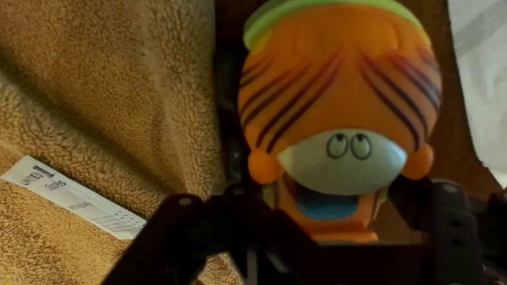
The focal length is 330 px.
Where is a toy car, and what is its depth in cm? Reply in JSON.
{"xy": [340, 94], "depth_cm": 11.5}
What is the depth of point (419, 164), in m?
0.129
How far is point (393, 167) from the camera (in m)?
0.122
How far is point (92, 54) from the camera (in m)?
0.151
